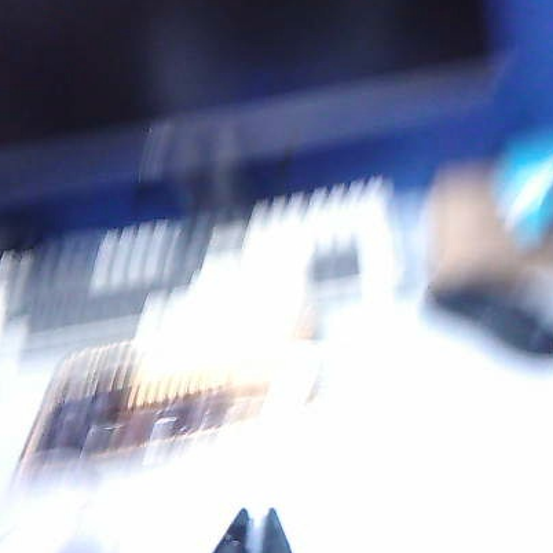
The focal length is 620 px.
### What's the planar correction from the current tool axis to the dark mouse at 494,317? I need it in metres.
Right 0.141 metres, down 0.203 metres.

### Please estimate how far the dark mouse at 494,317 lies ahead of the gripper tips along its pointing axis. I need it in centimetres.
Approx. 33.5 centimetres.

